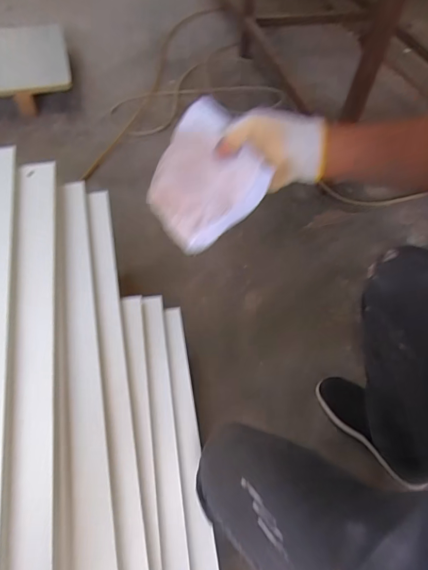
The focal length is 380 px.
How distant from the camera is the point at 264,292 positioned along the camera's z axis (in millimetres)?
1010

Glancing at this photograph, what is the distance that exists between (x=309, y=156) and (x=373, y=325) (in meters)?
0.229

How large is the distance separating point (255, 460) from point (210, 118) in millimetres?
471

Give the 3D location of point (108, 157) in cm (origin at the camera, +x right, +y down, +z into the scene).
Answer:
(-33.9, -41.0, 119.4)

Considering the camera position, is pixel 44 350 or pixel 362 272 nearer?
pixel 44 350

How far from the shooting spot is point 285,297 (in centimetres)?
100.1

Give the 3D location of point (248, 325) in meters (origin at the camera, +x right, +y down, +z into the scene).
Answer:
(0.085, 0.099, 0.949)

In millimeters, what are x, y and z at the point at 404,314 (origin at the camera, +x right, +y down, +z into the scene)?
(231, 35, 474)

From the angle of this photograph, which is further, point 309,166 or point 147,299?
point 147,299

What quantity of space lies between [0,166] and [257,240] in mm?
658

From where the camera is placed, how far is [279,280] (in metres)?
1.037

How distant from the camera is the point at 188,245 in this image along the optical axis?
18.90 inches

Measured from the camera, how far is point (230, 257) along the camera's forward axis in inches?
39.73

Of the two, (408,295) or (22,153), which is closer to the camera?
(408,295)

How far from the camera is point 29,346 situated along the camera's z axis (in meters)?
0.670

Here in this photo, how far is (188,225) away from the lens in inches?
18.62

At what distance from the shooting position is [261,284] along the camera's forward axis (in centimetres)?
102.5

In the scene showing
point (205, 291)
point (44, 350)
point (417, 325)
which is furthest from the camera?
point (205, 291)

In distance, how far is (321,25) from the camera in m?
1.853

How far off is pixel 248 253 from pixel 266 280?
8.9 centimetres

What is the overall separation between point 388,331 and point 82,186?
70.6 cm

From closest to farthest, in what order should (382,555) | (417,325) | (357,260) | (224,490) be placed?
(382,555), (417,325), (224,490), (357,260)

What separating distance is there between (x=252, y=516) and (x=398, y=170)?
47.1 centimetres
